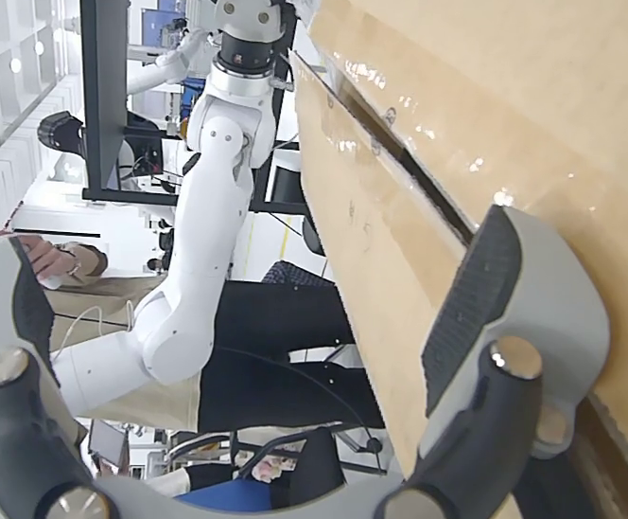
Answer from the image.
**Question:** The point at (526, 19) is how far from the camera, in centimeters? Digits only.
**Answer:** 12.0

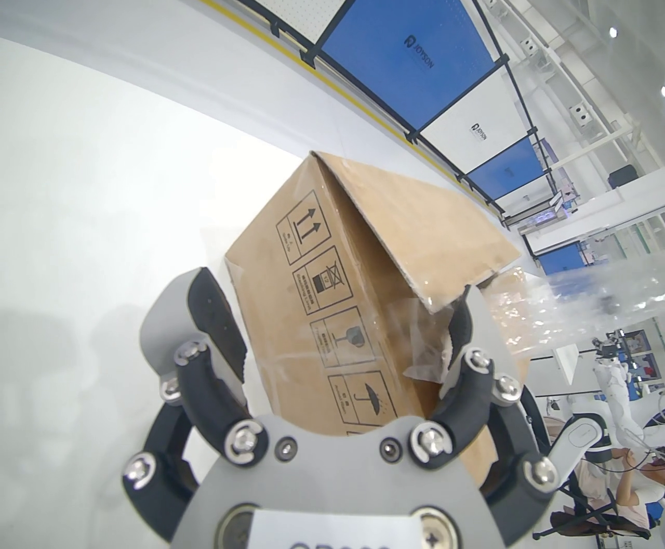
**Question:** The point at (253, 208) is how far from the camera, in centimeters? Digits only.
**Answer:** 30.5

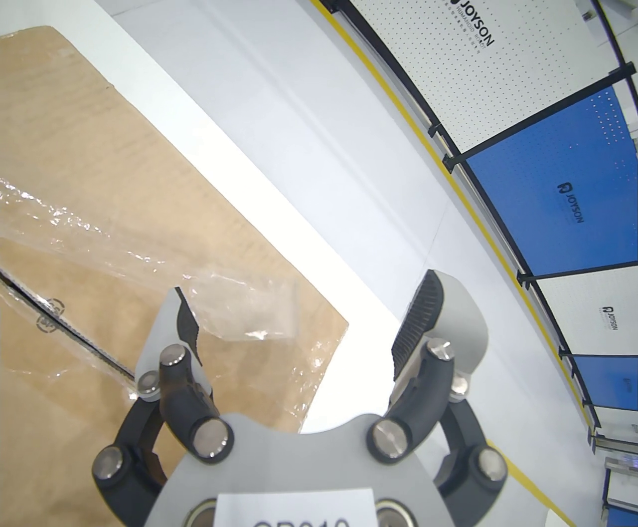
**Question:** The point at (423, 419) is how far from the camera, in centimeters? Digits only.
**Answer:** 6.3

